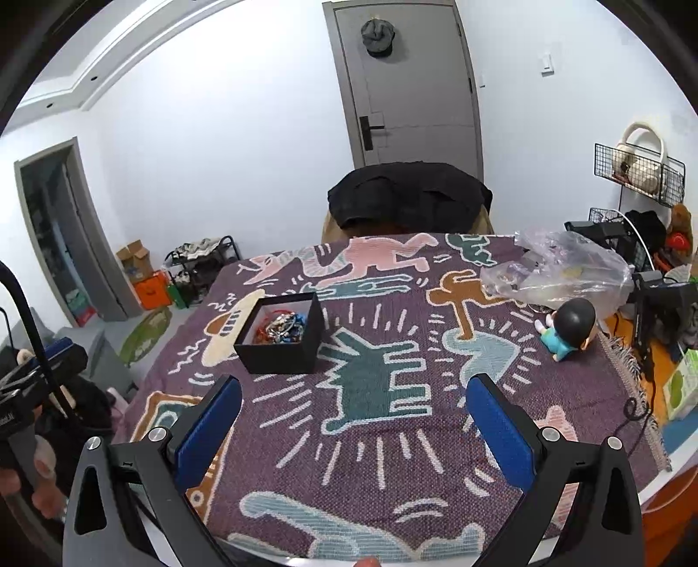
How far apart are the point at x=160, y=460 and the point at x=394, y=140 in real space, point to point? Roughly 72.5in
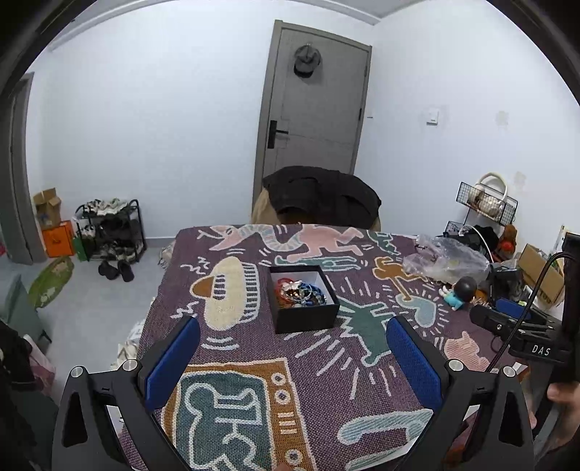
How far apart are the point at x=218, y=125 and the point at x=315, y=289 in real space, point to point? Roughly 63.0in
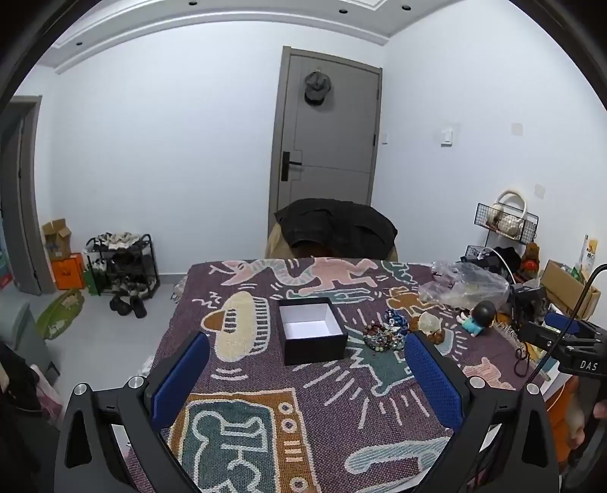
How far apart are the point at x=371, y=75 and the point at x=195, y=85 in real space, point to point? Roughly 57.6in
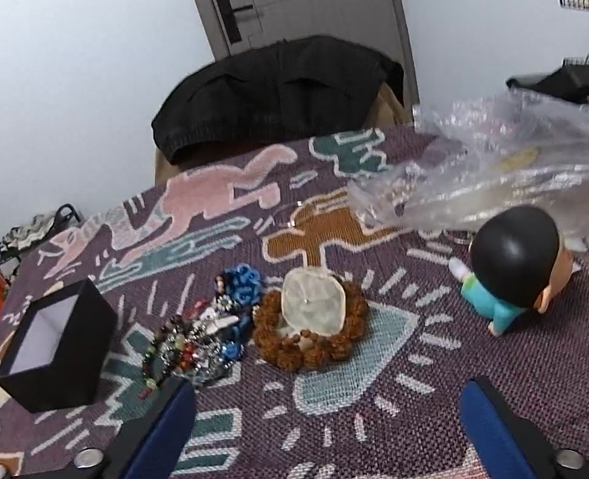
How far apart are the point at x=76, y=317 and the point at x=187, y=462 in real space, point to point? Roughly 7.1in
